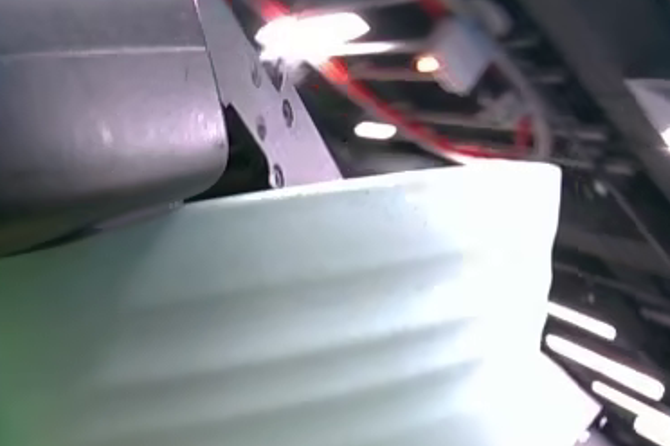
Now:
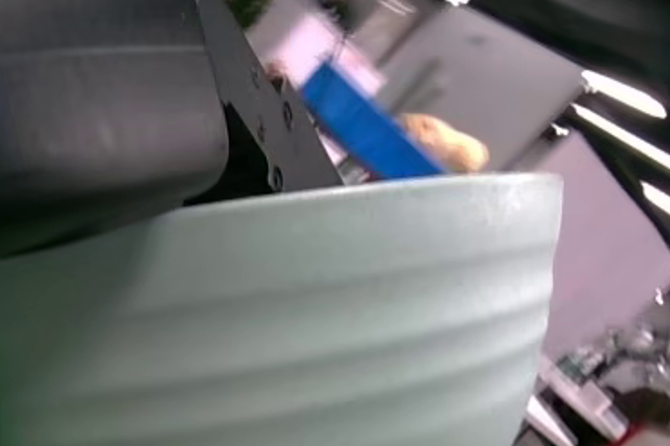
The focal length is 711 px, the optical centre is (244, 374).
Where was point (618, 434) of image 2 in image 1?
out of view
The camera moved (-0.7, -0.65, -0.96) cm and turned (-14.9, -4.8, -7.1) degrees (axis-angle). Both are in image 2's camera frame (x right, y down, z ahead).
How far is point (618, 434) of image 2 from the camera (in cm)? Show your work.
Match in image 1: out of view, so can't triangulate
Estimated depth ≈ 266.6 cm
